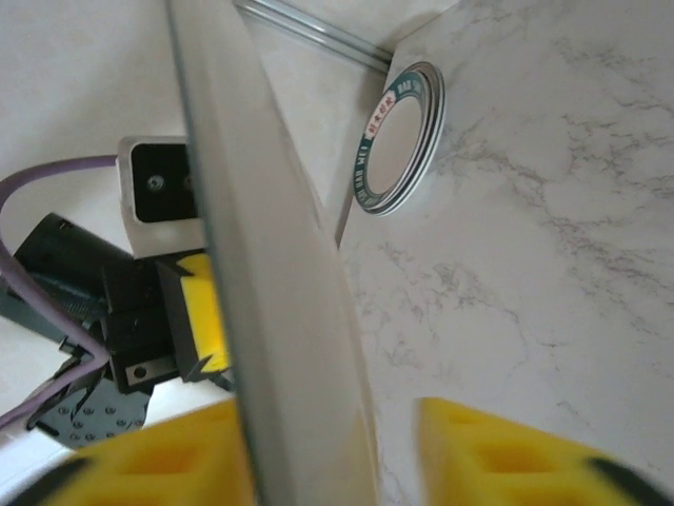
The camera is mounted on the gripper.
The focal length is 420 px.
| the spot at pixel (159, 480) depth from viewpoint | 59 mm |
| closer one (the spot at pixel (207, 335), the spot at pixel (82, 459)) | the spot at pixel (82, 459) |
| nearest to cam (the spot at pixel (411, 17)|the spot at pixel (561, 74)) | the spot at pixel (561, 74) |
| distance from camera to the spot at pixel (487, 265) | 368 mm |
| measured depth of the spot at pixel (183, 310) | 170 mm |
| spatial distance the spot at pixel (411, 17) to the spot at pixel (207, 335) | 591 mm |
